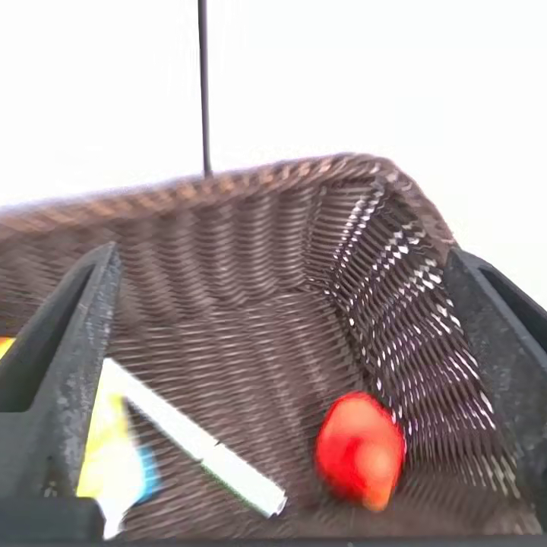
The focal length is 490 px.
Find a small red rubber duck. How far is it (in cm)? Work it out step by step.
Location: (358, 437)
Opposite edges: (341, 496), (380, 405)
Span in the image = √((380 − 341)² + (496 − 405)²) = 99 px
Physical span ≈ 5.6 cm
Distance = focal length × physical span / span in the image = 490 × 5.6 / 99 = 27.7 cm
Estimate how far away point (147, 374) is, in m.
0.30
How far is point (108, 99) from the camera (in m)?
0.21
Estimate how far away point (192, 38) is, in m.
0.20
